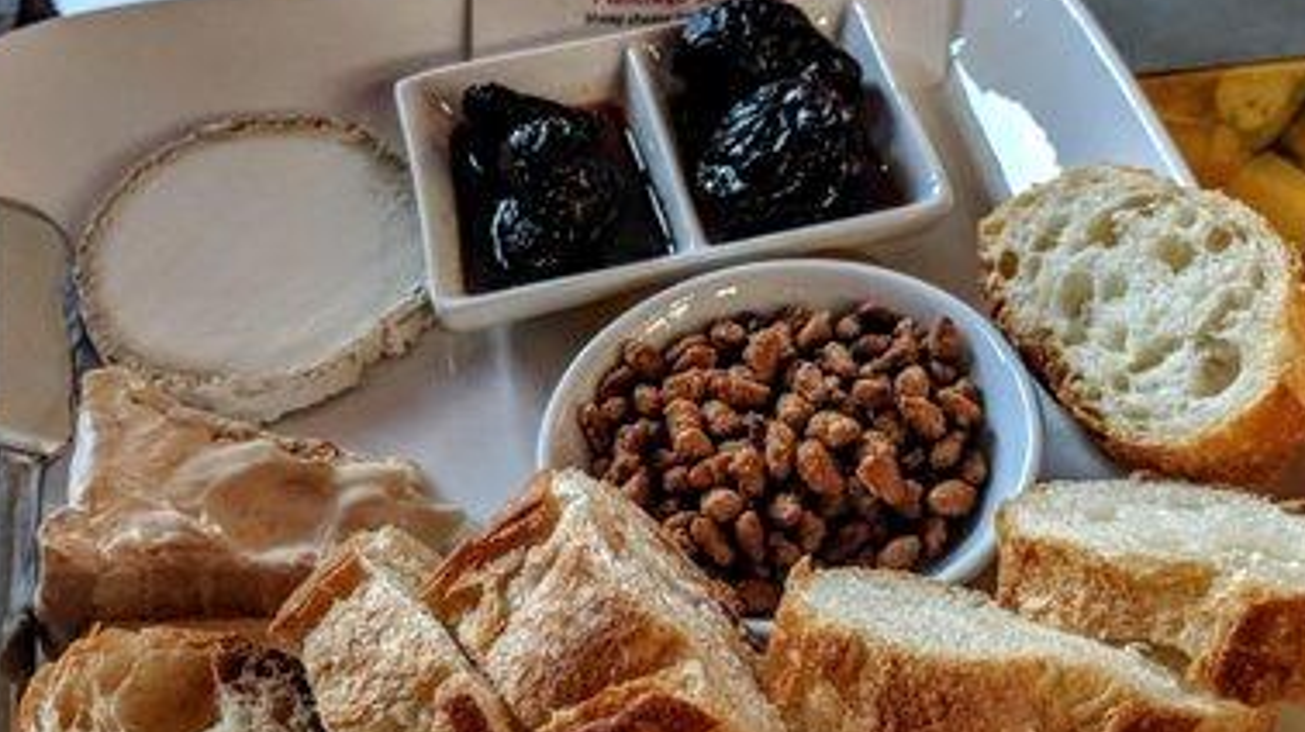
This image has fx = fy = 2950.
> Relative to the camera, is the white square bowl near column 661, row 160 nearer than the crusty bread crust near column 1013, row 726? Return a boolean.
False
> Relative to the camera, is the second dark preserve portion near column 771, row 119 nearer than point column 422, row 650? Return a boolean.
False
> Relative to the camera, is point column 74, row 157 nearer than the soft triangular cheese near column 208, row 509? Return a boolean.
False
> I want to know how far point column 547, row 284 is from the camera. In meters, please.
Maybe 0.642 m.
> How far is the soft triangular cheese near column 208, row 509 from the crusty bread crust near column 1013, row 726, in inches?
Looks like 6.8 in.
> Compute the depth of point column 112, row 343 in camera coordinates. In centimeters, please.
That's 64.6 cm.
